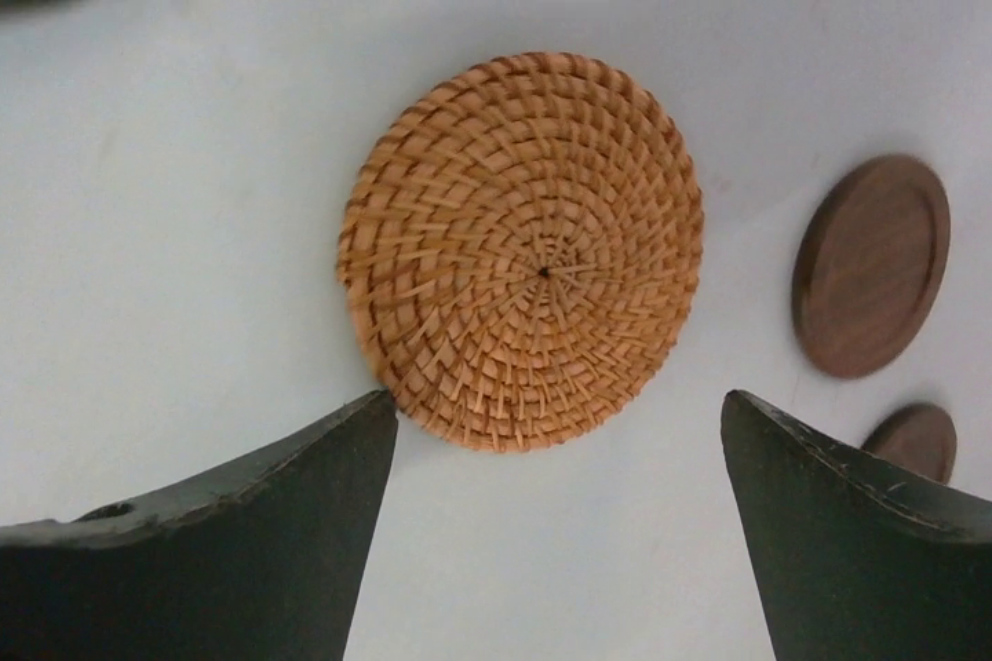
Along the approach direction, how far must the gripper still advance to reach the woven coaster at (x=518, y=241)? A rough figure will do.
Measured along the approach axis, the fingertips are short of the woven coaster at (x=518, y=241) by 0.03m.
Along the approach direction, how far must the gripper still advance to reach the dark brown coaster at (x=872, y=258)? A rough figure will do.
Measured along the approach axis, the fingertips are short of the dark brown coaster at (x=872, y=258) by 0.08m.
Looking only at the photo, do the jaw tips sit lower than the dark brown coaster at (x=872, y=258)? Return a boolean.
True.
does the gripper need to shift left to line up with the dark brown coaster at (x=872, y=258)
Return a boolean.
false
